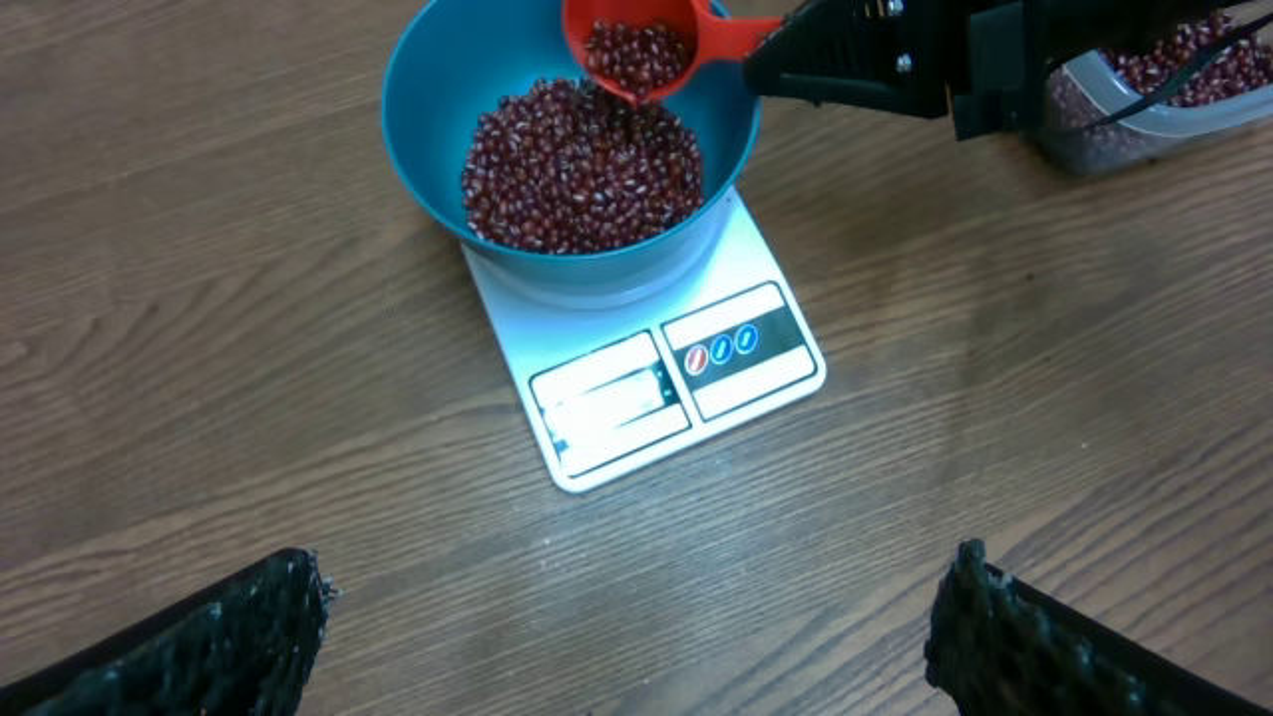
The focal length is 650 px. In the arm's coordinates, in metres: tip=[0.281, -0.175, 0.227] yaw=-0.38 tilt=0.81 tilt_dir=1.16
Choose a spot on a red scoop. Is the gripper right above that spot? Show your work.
Red scoop: at (635, 46)
Spot straight below the gripper: (620, 596)
Offset right in the picture ≈ 0.003 m
Offset up in the picture ≈ 0.243 m
Picture right, in the arm's axes = (cos(yaw), sin(yaw)) = (cos(-0.38), sin(-0.38)) = (0.929, -0.371)
Picture up, in the arm's axes = (-sin(yaw), cos(yaw)) = (0.371, 0.929)
Move = offset right × picture right + offset up × picture up = 0.003 × (0.929, -0.371) + 0.243 × (0.371, 0.929) = (0.093, 0.225) m
New position = tip + move = (0.281, -0.175) + (0.093, 0.225) = (0.374, 0.050) m
Length of the move = √(0.093² + 0.225²) = 0.243 m
Lined up (within 0.02 m)? 0.243 ≥ 0.02, so no
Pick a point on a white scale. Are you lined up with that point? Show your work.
White scale: at (677, 378)
Spot straight below the gripper: (620, 596)
Offset right in the picture ≈ 0.027 m
Offset up in the picture ≈ 0.105 m
Picture right, in the arm's axes = (cos(yaw), sin(yaw)) = (cos(-0.38), sin(-0.38)) = (0.929, -0.371)
Picture up, in the arm's axes = (-sin(yaw), cos(yaw)) = (0.371, 0.929)
Move = offset right × picture right + offset up × picture up = 0.027 × (0.929, -0.371) + 0.105 × (0.371, 0.929) = (0.064, 0.088) m
New position = tip + move = (0.281, -0.175) + (0.064, 0.088) = (0.345, -0.087) m
Length of the move = √(0.064² + 0.088²) = 0.109 m
Lined up (within 0.02 m)? 0.109 ≥ 0.02, so no
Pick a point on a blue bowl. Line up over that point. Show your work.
Blue bowl: at (430, 80)
Spot straight below the gripper: (620, 596)
Offset right in the picture ≈ -0.095 m
Offset up in the picture ≈ 0.229 m
Picture right, in the arm's axes = (cos(yaw), sin(yaw)) = (cos(-0.38), sin(-0.38)) = (0.929, -0.371)
Picture up, in the arm's axes = (-sin(yaw), cos(yaw)) = (0.371, 0.929)
Move = offset right × picture right + offset up × picture up = -0.095 × (0.929, -0.371) + 0.229 × (0.371, 0.929) = (-0.003, 0.248) m
New position = tip + move = (0.281, -0.175) + (-0.003, 0.248) = (0.278, 0.073) m
Length of the move = √((-0.003)² + 0.248²) = 0.248 m
Lined up already (within 0.02 m)? 0.248 ≥ 0.02, so no
